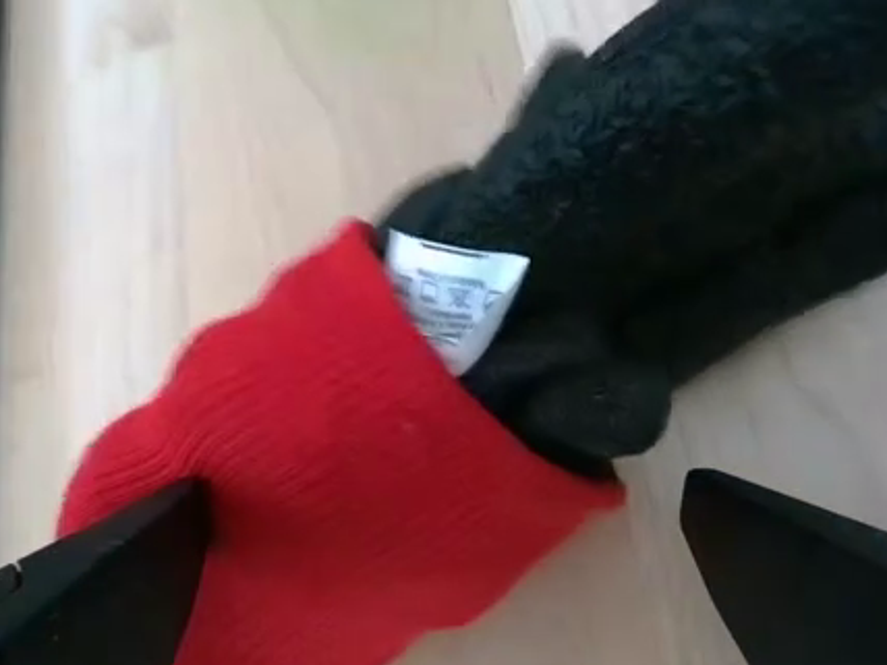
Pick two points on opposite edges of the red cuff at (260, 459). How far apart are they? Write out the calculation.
True size ≈ 5.9 cm
Endpoints: (179, 357), (407, 644)
Size in the image = √((407 - 179)² + (644 - 357)²) = 367 px
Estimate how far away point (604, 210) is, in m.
0.082
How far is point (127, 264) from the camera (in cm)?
17.1
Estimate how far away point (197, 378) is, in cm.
9.6
